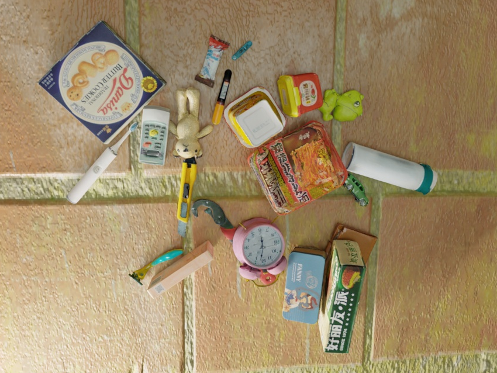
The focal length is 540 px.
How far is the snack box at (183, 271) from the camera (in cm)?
119.4
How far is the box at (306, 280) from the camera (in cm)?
125.2
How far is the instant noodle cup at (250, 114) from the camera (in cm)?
113.9
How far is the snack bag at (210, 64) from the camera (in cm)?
114.8
